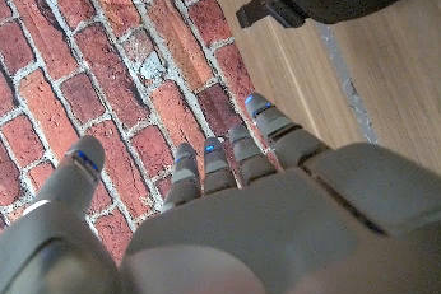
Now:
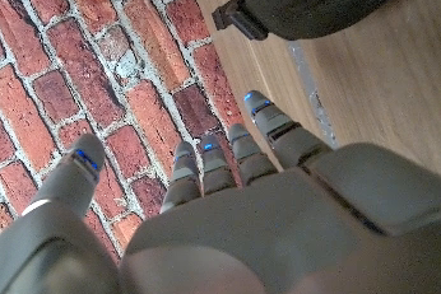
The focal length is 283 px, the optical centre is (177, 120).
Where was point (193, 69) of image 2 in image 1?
[215, 69]
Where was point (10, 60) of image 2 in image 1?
[40, 64]
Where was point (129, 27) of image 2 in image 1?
[153, 29]
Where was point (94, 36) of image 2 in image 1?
[120, 39]
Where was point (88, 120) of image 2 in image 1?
[114, 121]
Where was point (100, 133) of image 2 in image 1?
[125, 133]
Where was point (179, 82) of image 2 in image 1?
[201, 82]
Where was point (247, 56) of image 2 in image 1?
[274, 52]
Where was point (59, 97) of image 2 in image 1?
[85, 99]
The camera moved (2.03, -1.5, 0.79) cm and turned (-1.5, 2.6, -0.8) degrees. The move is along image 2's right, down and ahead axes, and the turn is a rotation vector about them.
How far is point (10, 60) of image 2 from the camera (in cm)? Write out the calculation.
Match in image 1: (40, 64)
Lens distortion: small, but non-square pixels can throw off triangulation
Depth by eye ≈ 50.7 cm
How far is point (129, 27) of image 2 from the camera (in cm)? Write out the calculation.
Match in image 1: (153, 29)
Lens distortion: small, but non-square pixels can throw off triangulation
Depth by eye ≈ 51.1 cm
